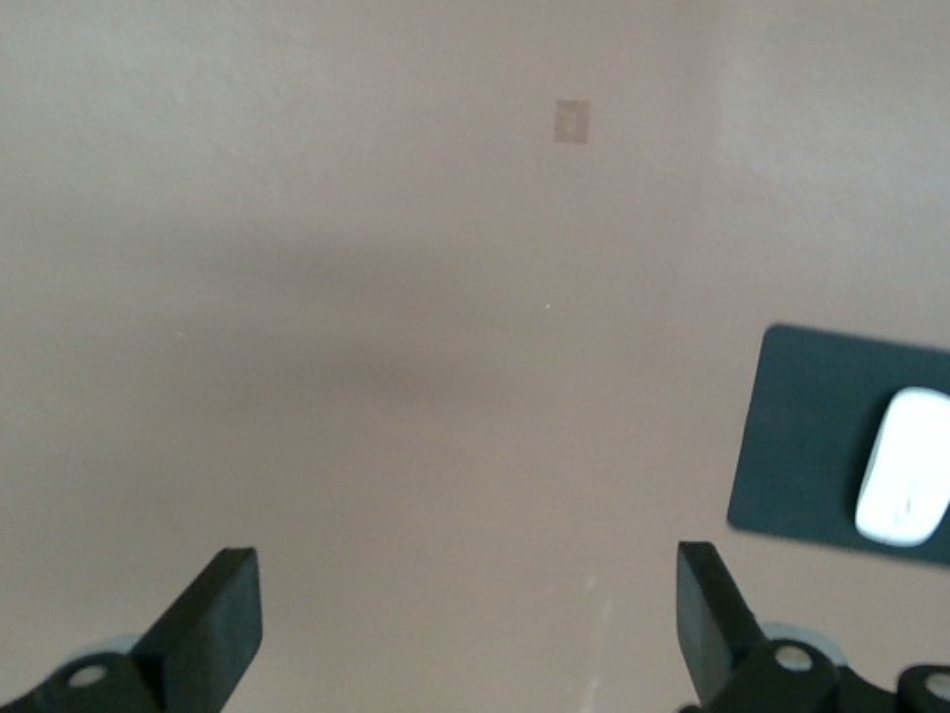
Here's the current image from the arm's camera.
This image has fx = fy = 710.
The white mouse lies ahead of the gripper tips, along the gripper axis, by 0.33 m.
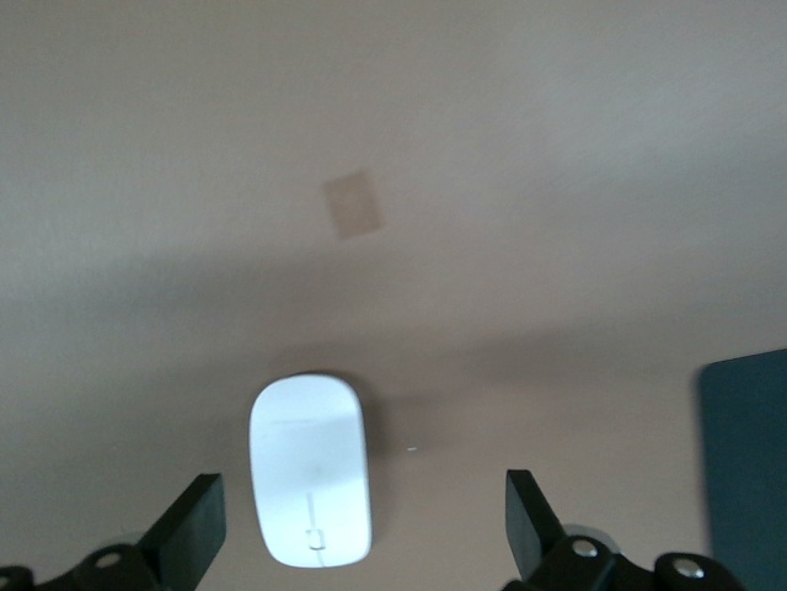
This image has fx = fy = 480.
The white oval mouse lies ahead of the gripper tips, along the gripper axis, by 0.09 m.
